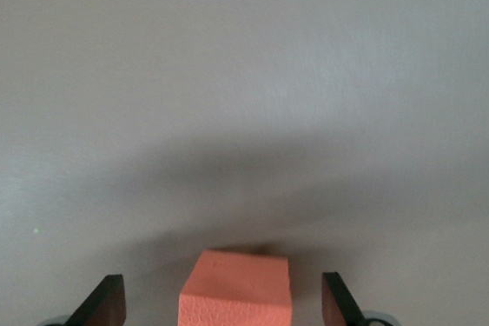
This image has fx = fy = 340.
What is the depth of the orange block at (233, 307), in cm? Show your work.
Physical size ≈ 6.0 cm
Endpoints: (178, 305), (292, 311)
Size in the image = sqrt((292 - 178)^2 + (311 - 305)^2) = 114 px
Depth = focal length * physical size / size in the image = 340 * 6.0 / 114 = 17.9 cm
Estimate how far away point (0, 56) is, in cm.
23.0
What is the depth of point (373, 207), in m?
0.216
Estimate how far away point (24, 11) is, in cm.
22.5
